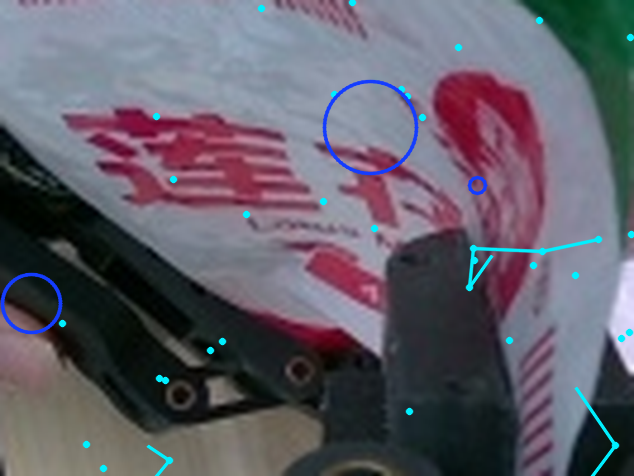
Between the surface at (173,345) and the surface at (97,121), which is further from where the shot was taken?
surface at (173,345)
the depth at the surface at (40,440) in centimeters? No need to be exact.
27
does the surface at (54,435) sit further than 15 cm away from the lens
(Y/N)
Y
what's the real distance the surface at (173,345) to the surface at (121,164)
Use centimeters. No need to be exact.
6
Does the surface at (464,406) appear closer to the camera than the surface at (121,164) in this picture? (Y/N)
Y
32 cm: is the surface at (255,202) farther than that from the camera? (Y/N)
N
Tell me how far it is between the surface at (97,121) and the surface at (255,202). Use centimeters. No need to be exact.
2
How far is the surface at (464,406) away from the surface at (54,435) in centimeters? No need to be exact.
21
